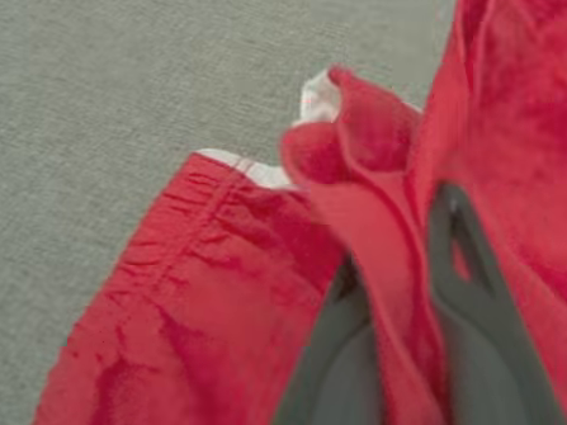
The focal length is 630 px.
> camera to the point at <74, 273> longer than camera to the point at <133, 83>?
no
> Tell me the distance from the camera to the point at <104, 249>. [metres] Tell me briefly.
About 0.230 m.
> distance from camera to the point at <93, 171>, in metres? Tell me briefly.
0.248 m from the camera.
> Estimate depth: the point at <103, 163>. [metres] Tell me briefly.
Close to 0.249 m.
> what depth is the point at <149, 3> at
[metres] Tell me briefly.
The depth is 0.302 m.
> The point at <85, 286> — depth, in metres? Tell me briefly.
About 0.223 m from the camera.
